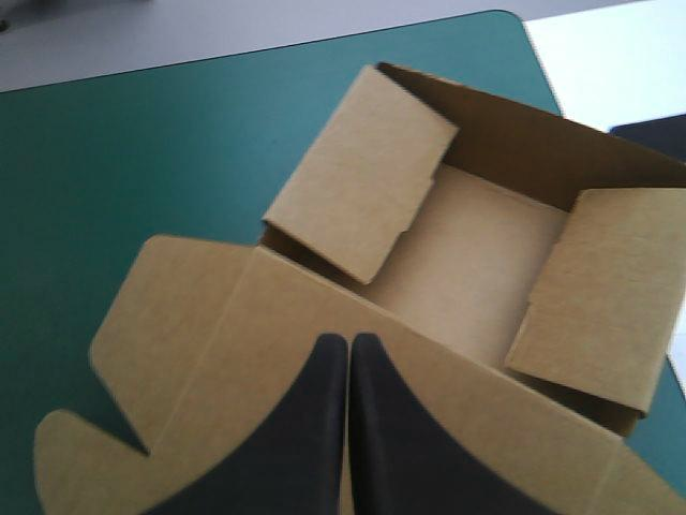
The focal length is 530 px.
1. Which of the point at column 121, row 244 and the point at column 432, row 328 is the camera farther from? Answer in a sentence.
Between the point at column 432, row 328 and the point at column 121, row 244, the one that lies farther from the camera is the point at column 121, row 244.
2. Pick the nearer of the point at column 642, row 443 and the tray floor near column 473, row 259. Answer in a sentence.
Of the point at column 642, row 443 and the tray floor near column 473, row 259, the one in front from the camera's view is the point at column 642, row 443.
3. Roughly how far is the tray floor near column 473, row 259 from the point at column 432, row 328 in the actual scene? Answer in a sentence.
Measured point to point, the tray floor near column 473, row 259 and the point at column 432, row 328 are 3.1 inches apart.
